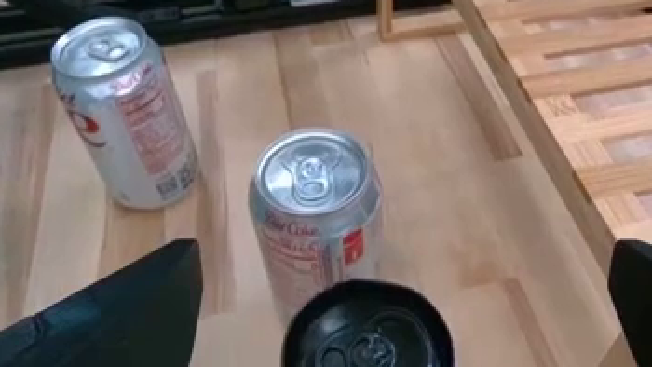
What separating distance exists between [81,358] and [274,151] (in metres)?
0.227

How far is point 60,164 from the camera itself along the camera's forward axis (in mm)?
470

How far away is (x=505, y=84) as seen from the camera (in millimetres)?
266

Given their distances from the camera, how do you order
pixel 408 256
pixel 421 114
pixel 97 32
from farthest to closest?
pixel 421 114
pixel 408 256
pixel 97 32

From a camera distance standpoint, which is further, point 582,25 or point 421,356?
point 582,25

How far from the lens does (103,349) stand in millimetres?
75

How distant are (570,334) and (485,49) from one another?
7.14 inches

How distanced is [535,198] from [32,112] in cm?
40.4

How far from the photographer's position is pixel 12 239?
428 mm

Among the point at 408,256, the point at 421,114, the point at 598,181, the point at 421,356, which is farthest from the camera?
the point at 421,114

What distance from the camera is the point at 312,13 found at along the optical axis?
0.561 meters

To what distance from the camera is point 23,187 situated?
1.502ft

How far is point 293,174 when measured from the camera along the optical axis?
0.287 meters

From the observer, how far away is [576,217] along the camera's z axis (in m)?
0.221

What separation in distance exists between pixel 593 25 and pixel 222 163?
28.1 cm

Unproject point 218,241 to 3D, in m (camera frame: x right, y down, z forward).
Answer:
(-0.071, 0.038, 0.415)

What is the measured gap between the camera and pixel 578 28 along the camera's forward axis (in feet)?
0.887

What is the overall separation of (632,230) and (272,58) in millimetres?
390

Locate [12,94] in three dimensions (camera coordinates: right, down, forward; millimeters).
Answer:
(-264, -76, 527)

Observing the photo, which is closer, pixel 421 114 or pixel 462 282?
pixel 462 282

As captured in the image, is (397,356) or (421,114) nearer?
(397,356)

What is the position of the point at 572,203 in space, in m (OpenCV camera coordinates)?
(0.092, 0.008, 0.221)

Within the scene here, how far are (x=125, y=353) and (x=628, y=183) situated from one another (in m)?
0.190
